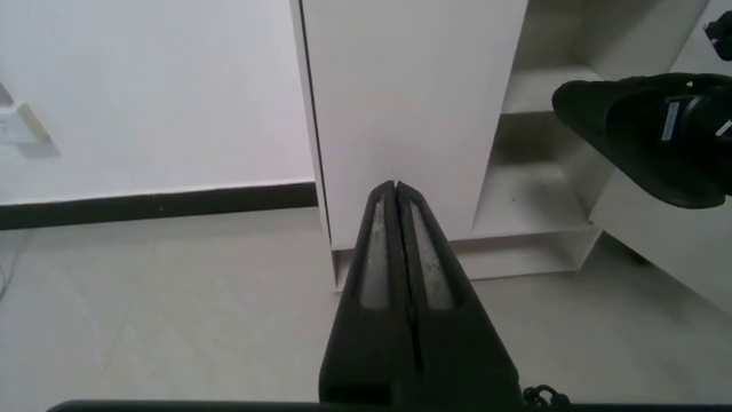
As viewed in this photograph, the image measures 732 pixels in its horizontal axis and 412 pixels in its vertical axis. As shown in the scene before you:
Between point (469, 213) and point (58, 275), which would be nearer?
point (469, 213)

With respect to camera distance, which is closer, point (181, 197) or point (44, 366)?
point (44, 366)

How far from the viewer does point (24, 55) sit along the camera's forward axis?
531mm

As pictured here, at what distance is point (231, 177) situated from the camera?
689mm

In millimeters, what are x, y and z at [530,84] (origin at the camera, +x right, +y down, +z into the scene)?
(235, -176, 518)

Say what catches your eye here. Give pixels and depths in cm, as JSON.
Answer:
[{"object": "black slippers", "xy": [662, 126], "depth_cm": 28.9}]

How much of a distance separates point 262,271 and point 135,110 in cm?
33.0

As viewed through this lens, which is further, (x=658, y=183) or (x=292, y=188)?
(x=292, y=188)

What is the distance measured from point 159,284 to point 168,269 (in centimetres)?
3.0

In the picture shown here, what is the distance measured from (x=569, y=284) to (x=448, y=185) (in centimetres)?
32.8

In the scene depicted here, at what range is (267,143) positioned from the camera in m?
0.653

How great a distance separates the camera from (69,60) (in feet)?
1.769

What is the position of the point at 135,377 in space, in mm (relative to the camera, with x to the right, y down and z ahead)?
(-323, 238, 530)

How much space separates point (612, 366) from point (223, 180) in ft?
2.292

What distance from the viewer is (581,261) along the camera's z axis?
62.7 centimetres

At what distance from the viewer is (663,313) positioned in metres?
0.588

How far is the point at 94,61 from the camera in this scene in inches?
21.38

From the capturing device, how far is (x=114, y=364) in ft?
1.782
